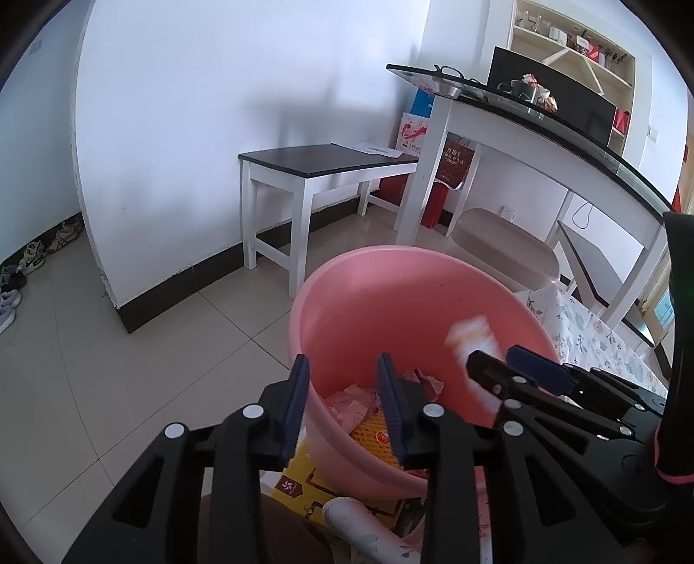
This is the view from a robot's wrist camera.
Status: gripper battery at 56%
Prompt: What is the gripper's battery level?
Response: 56%

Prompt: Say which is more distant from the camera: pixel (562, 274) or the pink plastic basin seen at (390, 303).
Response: pixel (562, 274)

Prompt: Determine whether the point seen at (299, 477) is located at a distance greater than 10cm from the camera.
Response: yes

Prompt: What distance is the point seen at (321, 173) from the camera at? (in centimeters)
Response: 68.1cm

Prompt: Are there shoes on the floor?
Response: Yes, there are some shoes on the floor along the left side.

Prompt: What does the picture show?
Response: A black gripper reaches toward a pink tub holding a few items, in a white-walled room with dark-topped white furniture and a tiled floor.

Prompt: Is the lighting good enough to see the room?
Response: Yes, the room is lit well enough to see clearly, though a pale object by the gripper is blurred.

